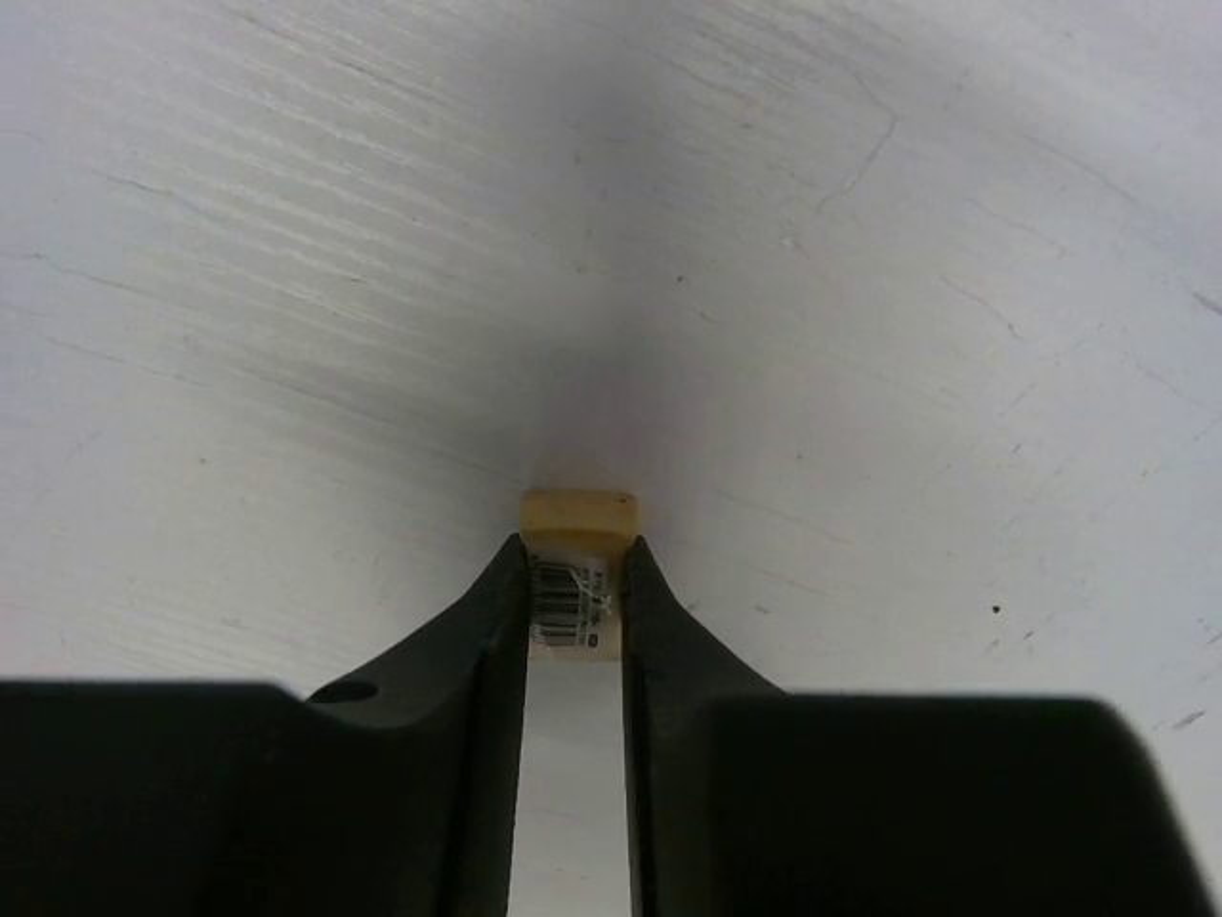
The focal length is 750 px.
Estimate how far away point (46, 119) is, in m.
0.106
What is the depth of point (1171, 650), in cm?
17.2
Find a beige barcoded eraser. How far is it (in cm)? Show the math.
Location: (579, 533)
Endpoints: (579, 490), (579, 660)
Size in pixels = 660 - 490 = 170 px
True size ≈ 3.3 cm
Distance = focal length × true size / size in pixels = 750 × 3.3 / 170 = 14.6 cm
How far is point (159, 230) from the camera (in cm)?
11.5
